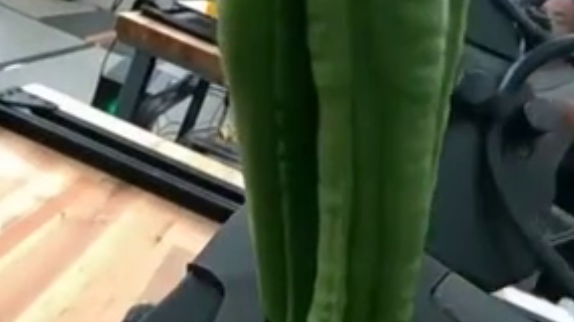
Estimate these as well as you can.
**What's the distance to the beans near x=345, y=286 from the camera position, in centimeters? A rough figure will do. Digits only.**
6

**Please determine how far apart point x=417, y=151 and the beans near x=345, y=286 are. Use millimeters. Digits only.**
14

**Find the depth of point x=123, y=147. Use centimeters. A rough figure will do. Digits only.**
73

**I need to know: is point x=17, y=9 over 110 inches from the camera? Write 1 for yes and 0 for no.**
1

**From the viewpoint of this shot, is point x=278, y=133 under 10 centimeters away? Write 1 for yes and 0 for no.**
1

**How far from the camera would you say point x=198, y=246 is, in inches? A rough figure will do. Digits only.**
24

